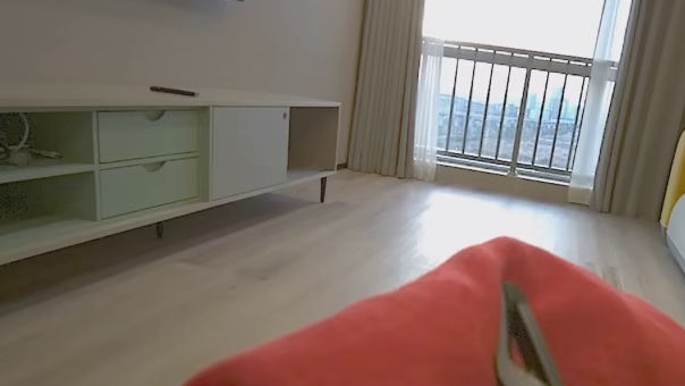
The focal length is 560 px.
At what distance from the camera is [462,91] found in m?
3.750

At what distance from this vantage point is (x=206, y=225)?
7.671ft

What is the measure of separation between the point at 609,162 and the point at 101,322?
292.2cm

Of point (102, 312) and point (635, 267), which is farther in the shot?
point (635, 267)

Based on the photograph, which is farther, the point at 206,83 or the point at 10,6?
the point at 206,83

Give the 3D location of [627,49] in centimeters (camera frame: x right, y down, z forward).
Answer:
(171.4, -87.9, 317.4)

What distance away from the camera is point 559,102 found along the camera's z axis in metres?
3.506

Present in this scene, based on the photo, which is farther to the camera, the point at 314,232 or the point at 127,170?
the point at 314,232

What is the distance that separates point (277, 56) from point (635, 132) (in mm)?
2154

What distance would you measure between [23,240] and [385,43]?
2660 mm

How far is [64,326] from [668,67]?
3.252 metres

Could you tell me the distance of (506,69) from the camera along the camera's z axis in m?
3.611

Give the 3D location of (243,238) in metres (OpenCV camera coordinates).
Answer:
(-0.348, 0.173, 2.193)

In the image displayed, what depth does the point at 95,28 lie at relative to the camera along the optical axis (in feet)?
6.340

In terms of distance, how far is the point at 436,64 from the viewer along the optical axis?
144.73 inches

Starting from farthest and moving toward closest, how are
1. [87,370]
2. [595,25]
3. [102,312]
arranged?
[595,25] > [102,312] > [87,370]

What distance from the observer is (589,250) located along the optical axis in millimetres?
2389

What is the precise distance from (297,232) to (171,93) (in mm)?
702

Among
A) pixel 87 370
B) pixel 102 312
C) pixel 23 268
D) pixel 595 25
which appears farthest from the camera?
pixel 595 25

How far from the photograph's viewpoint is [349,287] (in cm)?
178.5

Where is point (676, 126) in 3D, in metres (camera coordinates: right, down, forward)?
(2.030, -0.414, 3.136)

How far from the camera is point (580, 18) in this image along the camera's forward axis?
11.083 ft

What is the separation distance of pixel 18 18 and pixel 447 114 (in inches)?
102.87
